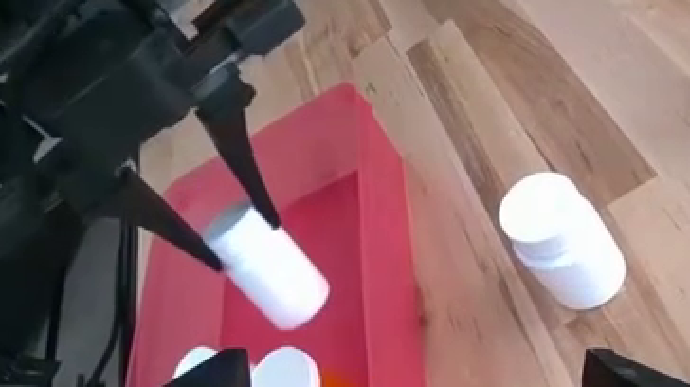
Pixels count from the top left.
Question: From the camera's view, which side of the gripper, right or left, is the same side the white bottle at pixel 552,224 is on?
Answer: right

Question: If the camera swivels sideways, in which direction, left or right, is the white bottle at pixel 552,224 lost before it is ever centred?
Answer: left

